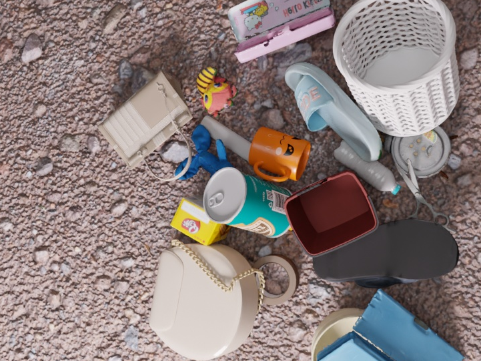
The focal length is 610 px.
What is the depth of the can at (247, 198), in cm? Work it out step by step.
Opposite edges: (202, 198), (289, 223)
True span ~ 16.5 cm
Span in pixels = sqrt((289 - 202)**2 + (223 - 198)**2) = 91 px
Distance from the camera = focal length * true span / span in pixels = 610 * 16.5 / 91 = 110.6 cm
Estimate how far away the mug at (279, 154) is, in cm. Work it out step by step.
Opposite edges: (250, 147), (306, 165)
True span ~ 11.0 cm
Span in pixels = sqrt((306 - 250)**2 + (165 - 147)**2) = 59 px
Distance from the camera = focal length * true span / span in pixels = 610 * 11.0 / 59 = 113.7 cm
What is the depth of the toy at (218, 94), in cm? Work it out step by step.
Opposite edges: (198, 74), (230, 104)
True span ~ 8.7 cm
Span in pixels = sqrt((230 - 198)**2 + (104 - 74)**2) = 44 px
Distance from the camera = focal length * true span / span in pixels = 610 * 8.7 / 44 = 120.6 cm
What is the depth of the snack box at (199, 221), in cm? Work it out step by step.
Opposite edges: (177, 208), (225, 237)
True span ~ 10.7 cm
Span in pixels = sqrt((225 - 177)**2 + (237 - 208)**2) = 56 px
Distance from the camera = focal length * true span / span in pixels = 610 * 10.7 / 56 = 116.6 cm
